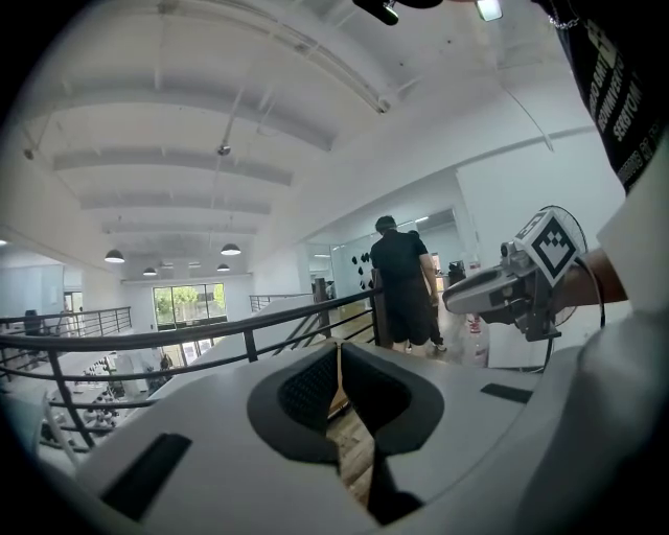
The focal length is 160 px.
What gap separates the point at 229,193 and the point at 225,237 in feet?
8.766

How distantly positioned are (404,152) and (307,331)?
320.2 cm

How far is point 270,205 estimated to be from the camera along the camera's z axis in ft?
15.313

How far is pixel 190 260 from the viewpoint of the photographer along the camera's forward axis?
4746 mm

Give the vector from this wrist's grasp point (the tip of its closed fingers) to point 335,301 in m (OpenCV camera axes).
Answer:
(-0.019, 0.278, 1.357)

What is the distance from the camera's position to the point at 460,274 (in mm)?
4562

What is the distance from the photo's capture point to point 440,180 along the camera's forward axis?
5.079 ft

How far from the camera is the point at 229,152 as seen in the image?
4.824 feet

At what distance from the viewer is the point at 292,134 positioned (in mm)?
2027

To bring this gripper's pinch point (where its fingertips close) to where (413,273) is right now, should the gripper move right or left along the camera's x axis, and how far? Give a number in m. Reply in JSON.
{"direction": "right", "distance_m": 0.702}

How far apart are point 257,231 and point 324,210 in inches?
160.07

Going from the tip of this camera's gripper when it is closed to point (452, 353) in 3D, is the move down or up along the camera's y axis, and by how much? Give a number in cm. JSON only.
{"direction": "down", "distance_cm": 113.8}

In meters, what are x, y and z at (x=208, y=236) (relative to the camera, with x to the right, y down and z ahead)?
(-4.945, -1.160, 5.089)

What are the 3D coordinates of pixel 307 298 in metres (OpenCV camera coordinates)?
(-0.550, 0.619, 2.998)

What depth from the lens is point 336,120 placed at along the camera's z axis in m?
2.030

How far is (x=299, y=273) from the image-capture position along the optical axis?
4.038 meters

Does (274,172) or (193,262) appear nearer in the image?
(274,172)

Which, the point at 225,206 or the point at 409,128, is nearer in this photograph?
the point at 409,128

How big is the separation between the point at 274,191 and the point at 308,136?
84.77 inches

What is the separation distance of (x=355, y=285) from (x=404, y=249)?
11.889 feet

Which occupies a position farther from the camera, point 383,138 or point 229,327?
point 383,138

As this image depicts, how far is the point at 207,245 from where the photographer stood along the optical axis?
16.825ft

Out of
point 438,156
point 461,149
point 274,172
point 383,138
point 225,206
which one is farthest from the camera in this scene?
point 225,206

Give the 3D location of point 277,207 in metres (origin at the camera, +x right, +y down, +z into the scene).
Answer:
(-1.725, -1.744, 4.326)

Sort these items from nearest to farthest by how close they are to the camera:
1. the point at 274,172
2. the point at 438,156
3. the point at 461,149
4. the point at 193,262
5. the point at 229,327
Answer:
the point at 229,327
the point at 461,149
the point at 438,156
the point at 274,172
the point at 193,262

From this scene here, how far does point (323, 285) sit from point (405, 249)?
1.998 m

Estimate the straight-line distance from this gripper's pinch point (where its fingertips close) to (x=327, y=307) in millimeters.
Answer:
1320
